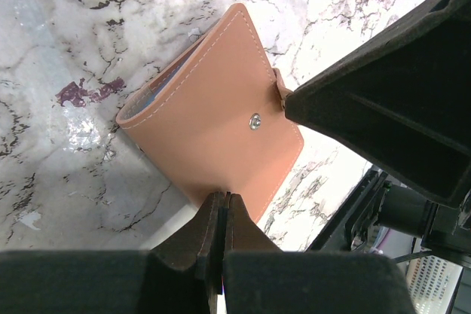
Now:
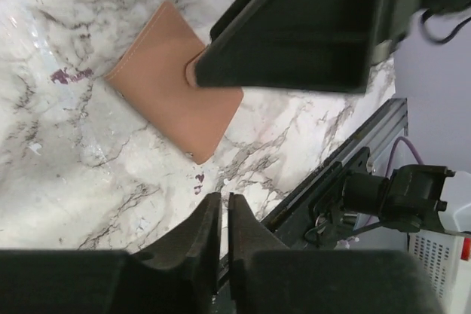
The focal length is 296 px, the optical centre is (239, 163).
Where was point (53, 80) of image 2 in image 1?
[62, 103]
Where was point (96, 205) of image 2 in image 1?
hidden
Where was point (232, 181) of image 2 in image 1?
[282, 214]
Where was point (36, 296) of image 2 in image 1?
on the gripper
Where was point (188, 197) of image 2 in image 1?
hidden
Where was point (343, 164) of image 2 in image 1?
[379, 173]
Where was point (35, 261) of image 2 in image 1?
on the gripper
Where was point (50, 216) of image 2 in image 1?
out of view
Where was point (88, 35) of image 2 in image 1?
[120, 21]
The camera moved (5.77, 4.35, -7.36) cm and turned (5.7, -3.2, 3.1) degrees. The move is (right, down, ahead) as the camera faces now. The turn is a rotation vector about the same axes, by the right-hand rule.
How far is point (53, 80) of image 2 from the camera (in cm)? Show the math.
In image 1: (62, 103)
Lens distortion: small
Without the rotation = (62, 103) rotated by (-5.7, 3.2, -3.1) degrees = (84, 143)
Shift in y = 143 − 80 = 63 px
Pixels from centre = 143 − 163 = -20 px
Depth = (focal length × move down − pixels from centre × move ahead) ÷ shift = (296 × 4.35 − (-20) × (-7.36)) ÷ 63 = (1287.6 − 147.2) ÷ 63 = 1140.4 ÷ 63 = 18.1 cm
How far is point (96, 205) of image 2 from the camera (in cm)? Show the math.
In image 1: hidden, so can't triangulate
Depth ≈ 20.9 cm
